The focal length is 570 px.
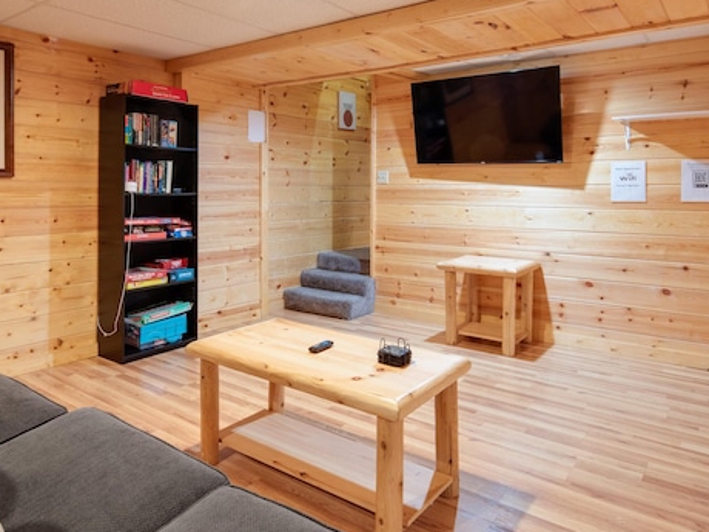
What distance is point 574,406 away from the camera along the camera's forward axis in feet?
10.8

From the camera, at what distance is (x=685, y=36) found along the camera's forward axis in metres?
3.90

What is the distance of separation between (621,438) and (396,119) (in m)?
3.45

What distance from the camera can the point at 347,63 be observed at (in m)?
4.19

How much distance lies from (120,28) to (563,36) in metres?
2.71

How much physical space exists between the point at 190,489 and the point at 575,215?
152 inches

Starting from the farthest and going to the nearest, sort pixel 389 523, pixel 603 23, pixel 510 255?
pixel 510 255 → pixel 603 23 → pixel 389 523

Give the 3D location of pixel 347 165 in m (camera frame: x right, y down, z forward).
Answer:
(-0.09, -1.15, 6.59)

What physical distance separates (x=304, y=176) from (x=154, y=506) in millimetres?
4882

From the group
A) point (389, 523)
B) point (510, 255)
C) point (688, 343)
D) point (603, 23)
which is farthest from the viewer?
point (510, 255)

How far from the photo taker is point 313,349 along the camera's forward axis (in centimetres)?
234

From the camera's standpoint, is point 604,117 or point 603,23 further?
point 604,117

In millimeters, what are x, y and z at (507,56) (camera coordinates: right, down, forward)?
(1124, -1543, 4301)

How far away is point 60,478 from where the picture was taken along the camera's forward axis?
1393mm

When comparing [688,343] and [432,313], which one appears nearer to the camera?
[688,343]

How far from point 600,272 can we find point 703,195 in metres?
0.83

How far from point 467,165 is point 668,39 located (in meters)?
1.65

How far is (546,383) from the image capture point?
368cm

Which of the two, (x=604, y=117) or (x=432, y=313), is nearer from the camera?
(x=604, y=117)

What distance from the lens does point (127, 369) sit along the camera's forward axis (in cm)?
380

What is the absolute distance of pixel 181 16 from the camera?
3303mm

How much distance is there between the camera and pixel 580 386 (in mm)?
3638

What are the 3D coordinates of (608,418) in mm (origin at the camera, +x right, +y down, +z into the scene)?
(1365, 826, 3119)
